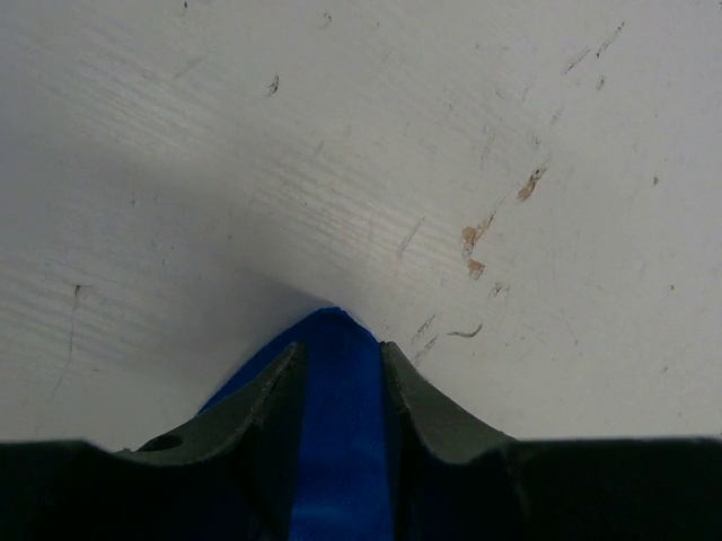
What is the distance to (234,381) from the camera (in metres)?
0.159

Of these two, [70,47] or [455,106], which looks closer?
[70,47]

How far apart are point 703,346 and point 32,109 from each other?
31.2 centimetres

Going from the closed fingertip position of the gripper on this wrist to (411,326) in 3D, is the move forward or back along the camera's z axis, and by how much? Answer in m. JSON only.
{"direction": "forward", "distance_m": 0.029}

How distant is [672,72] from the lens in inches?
7.43

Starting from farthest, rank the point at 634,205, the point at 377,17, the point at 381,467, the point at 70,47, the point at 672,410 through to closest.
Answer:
1. the point at 672,410
2. the point at 634,205
3. the point at 381,467
4. the point at 377,17
5. the point at 70,47

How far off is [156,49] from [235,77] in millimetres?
23

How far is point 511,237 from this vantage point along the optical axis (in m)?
0.182

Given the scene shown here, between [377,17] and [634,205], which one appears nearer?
[377,17]

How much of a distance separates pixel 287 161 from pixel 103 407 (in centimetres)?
10.4

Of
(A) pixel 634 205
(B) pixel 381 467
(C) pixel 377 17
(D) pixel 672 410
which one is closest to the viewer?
(C) pixel 377 17

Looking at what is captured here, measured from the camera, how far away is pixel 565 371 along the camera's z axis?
0.209m

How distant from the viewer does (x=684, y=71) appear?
19.0 cm

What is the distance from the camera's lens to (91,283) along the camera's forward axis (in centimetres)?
13.8

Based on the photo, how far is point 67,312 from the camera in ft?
0.451

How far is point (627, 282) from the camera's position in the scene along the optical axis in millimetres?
208

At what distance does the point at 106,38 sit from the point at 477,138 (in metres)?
0.125

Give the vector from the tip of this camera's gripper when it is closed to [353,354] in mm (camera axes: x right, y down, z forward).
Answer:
(3, 6, 20)

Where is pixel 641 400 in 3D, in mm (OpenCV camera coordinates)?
(145, 67, 231)

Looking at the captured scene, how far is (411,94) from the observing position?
156mm

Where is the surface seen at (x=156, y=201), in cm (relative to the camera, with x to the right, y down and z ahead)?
(-6.7, -2.3, 13.8)

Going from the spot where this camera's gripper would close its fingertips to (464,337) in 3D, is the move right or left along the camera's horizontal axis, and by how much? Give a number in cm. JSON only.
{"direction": "right", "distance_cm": 4.9}

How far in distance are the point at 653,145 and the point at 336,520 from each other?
0.692 ft

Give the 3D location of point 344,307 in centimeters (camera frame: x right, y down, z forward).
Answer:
(-0.9, 1.2, 16.6)

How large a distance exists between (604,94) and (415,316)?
0.397 feet

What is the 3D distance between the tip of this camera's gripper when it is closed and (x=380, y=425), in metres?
0.047
